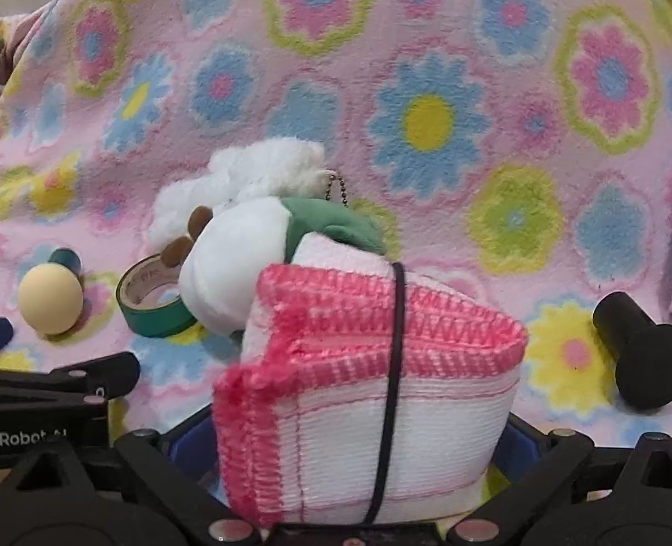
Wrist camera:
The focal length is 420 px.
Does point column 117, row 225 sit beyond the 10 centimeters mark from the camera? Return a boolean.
True
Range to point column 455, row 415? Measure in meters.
About 0.088 meters
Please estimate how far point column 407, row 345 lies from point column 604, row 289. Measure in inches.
About 6.3 inches
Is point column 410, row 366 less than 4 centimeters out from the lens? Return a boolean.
False
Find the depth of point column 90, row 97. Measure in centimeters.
About 26.0 centimeters
